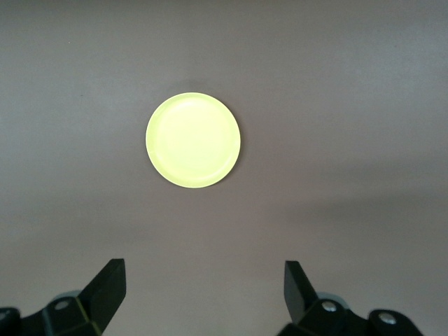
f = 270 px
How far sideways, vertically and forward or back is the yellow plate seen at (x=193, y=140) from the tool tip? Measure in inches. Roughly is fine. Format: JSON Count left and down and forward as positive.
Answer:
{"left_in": 2, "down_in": -3, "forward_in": 15}
